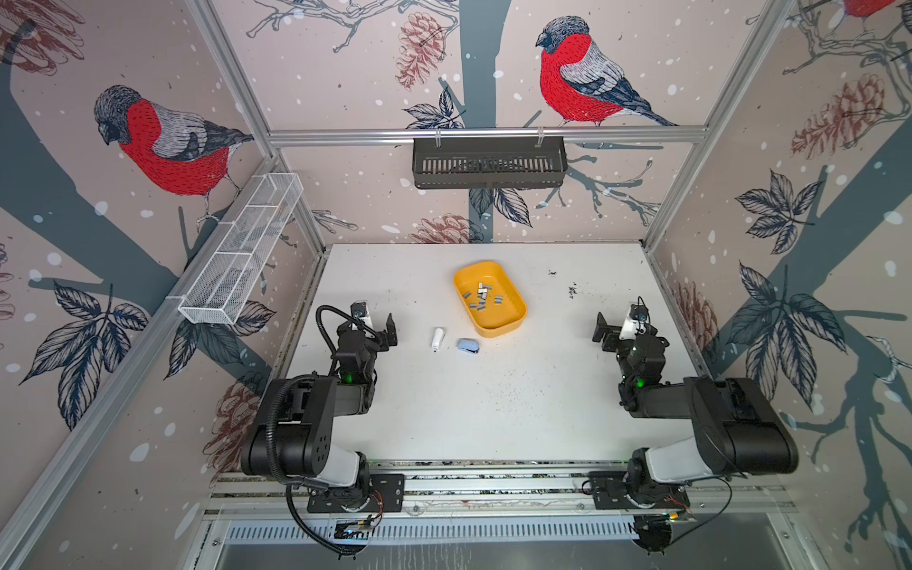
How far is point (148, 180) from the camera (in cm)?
63.0
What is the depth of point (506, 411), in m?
0.87
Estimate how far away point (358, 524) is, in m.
0.72
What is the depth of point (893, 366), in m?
0.53
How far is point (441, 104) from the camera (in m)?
0.92
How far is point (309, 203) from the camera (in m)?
1.14
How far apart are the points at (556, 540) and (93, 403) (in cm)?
83.9
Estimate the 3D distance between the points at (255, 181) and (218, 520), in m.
0.78
